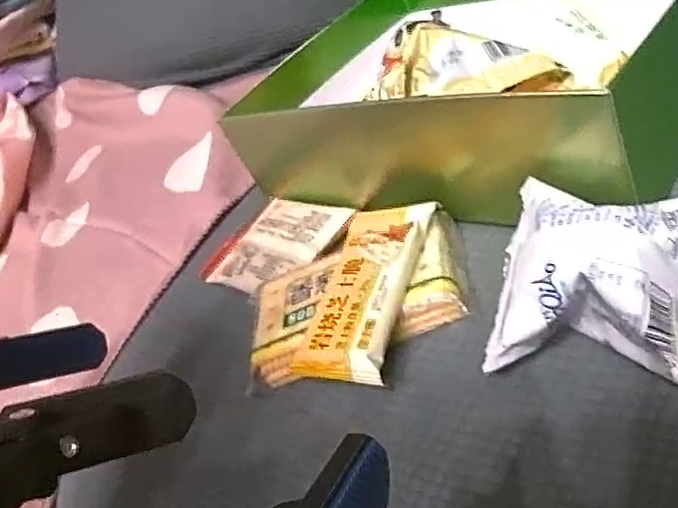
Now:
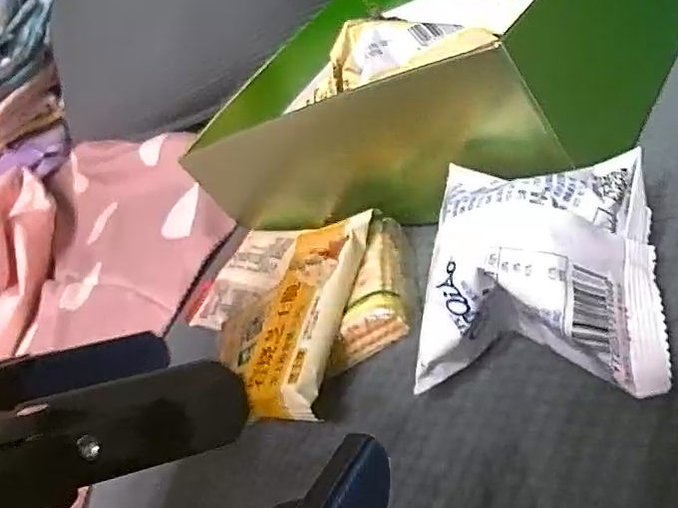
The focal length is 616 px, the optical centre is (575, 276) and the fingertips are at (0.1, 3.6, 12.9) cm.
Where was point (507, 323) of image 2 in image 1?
[572, 319]
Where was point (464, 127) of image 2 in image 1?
[536, 146]
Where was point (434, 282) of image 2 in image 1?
[526, 277]
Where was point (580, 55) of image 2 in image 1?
[654, 104]
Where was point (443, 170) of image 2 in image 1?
[510, 179]
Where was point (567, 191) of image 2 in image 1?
[647, 221]
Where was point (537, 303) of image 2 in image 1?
[623, 306]
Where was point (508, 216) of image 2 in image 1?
[604, 234]
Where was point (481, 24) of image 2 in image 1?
[542, 51]
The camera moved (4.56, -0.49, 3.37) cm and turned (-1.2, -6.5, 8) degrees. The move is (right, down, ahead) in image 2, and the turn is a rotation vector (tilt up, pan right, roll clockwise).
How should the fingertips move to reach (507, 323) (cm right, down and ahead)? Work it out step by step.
In image 1: (572, 319)
Lens distortion: small
Corrected for the turn = (572, 319) rotated by (1.2, 6.5, -8) degrees = (647, 301)
Parallax in x = 647 − 507 = 140 px
Pixels from centre = 647 − 575 = 72 px
Depth = (focal length × move right − pixels from centre × move ahead) / parallax = (616 × 4.56 − 72 × 3.37) / 140 = (2808.96 − 242.64) / 140 = 2566.32 / 140 = 18.3 cm
Right of the camera = (x − centre x) × depth / focal length = (507 − 575) × 18.3 / 616 = -2.0 cm
Down from the camera = (y − centre y) × depth / focal length = (323 − 276) × 18.3 / 616 = 1.4 cm
From the fingertips = (right, down, depth) − fingertips = (-2.0, 1.4, 18.3) − (0.1, 3.6, 12.9) = (-2.1, -2.2, 5.4) cm
Between the fingers? no
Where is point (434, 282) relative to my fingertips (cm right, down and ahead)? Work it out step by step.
In image 1: (526, 277)
Lens distortion: small
Corrected for the turn = (526, 277) rotated by (1.2, 6.5, -8) degrees = (595, 266)
Parallax in x = 595 − 434 = 161 px
Pixels from centre = 595 − 575 = 20 px
Depth = (focal length × move right − pixels from centre × move ahead) / parallax = (616 × 4.56 − 20 × 3.37) / 161 = (2808.96 − 67.4) / 161 = 2741.56 / 161 = 17.0 cm
Right of the camera = (x − centre x) × depth / focal length = (434 − 575) × 17.0 / 616 = -3.9 cm
Down from the camera = (y − centre y) × depth / focal length = (282 − 276) × 17.0 / 616 = 0.2 cm
From the fingertips = (right, down, depth) − fingertips = (-3.9, 0.2, 17.0) − (0.1, 3.6, 12.9) = (-4.0, -3.4, 4.1) cm
Between the fingers? no
